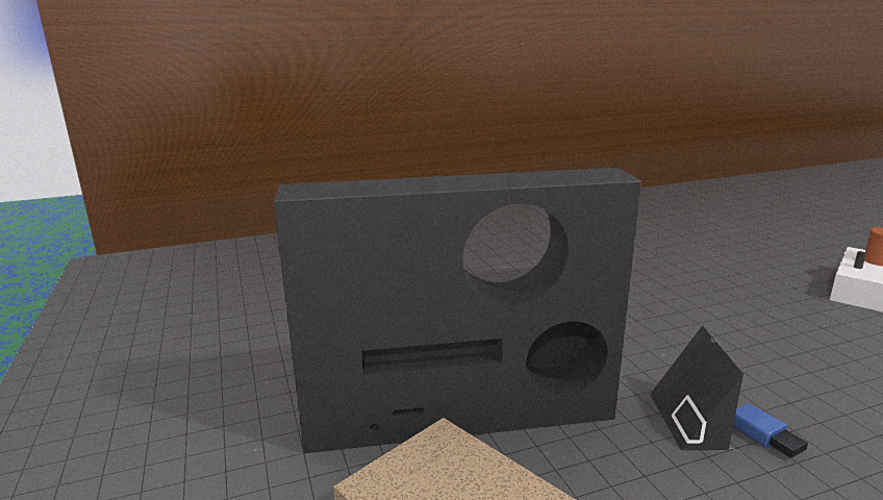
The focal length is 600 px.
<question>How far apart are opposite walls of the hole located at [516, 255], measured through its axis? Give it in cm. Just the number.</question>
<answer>5.1</answer>
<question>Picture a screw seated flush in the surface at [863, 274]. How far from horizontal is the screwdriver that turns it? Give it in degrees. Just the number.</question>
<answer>88</answer>
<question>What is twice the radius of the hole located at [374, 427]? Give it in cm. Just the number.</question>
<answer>0.5</answer>
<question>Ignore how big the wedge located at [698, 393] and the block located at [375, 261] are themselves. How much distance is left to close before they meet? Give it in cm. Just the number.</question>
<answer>2.6</answer>
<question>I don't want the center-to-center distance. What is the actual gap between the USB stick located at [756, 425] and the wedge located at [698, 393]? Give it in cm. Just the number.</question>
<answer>0.8</answer>
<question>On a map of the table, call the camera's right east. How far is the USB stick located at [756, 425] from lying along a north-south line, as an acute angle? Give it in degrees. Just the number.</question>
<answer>29</answer>
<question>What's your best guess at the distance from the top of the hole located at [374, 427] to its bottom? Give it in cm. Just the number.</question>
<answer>0.3</answer>
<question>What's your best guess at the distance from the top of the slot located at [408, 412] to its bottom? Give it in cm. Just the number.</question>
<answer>0.4</answer>
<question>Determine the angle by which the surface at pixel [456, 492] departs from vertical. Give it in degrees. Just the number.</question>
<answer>90</answer>
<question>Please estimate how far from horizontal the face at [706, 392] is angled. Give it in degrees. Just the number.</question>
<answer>62</answer>
